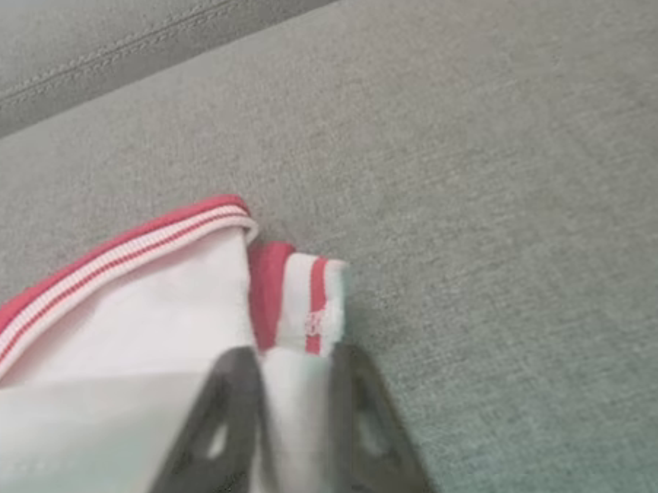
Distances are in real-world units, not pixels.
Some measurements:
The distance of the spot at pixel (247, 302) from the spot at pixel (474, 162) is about 7.7 cm.
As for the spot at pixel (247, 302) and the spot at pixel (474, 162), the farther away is the spot at pixel (474, 162).
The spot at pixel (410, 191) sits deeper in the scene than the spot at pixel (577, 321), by 4.2 cm.
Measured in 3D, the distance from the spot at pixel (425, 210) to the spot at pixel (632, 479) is 8.1 cm.
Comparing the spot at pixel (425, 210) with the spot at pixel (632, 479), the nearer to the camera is the spot at pixel (632, 479).
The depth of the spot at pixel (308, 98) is 24.0 cm.
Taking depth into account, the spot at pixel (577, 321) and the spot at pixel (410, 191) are 5.8 cm apart.
